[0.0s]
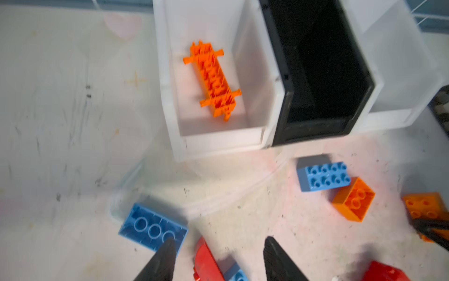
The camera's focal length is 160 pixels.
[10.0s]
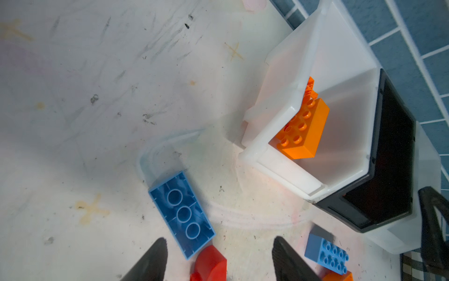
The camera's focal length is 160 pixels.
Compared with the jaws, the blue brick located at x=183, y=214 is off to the left.
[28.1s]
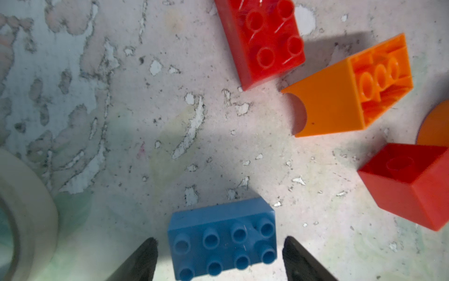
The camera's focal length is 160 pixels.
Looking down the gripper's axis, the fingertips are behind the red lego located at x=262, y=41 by three centimetres.
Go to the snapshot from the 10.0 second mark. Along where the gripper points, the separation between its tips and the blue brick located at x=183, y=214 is four centimetres.
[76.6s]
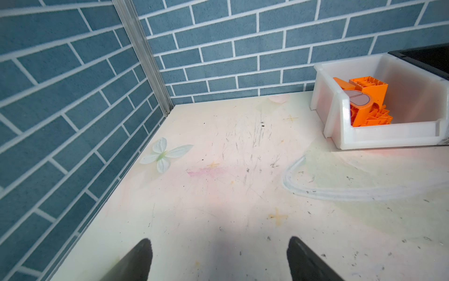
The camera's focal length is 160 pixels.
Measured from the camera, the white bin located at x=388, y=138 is twenty-two centimetres away.
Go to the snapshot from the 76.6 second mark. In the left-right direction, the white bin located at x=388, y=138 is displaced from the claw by twenty-three centimetres right.
